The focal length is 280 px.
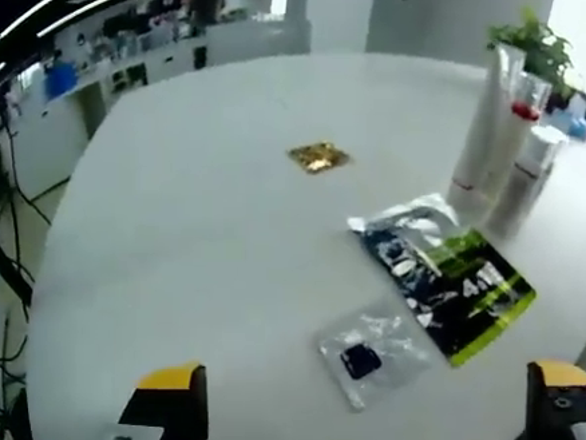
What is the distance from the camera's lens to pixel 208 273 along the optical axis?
232 millimetres

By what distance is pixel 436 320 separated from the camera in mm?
180

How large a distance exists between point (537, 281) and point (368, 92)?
20.48 inches

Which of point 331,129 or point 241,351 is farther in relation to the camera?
point 331,129

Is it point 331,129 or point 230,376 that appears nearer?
point 230,376

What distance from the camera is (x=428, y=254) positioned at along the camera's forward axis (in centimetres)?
22.4

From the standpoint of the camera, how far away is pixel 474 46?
1.833 m

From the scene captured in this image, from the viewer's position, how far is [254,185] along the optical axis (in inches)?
12.60

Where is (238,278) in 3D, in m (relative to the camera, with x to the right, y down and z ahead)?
(-0.045, 0.046, 0.225)

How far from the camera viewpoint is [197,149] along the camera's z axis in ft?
1.315

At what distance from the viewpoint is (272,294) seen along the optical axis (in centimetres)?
21.2

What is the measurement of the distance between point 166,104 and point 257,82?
0.234 meters

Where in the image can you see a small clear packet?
(364, 355)

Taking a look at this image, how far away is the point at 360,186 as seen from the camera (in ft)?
1.006

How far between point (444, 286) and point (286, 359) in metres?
0.135

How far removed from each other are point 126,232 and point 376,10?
11.571ft

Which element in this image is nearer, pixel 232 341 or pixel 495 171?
pixel 232 341

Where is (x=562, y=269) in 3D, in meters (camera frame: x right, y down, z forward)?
(0.282, 0.047, 0.196)
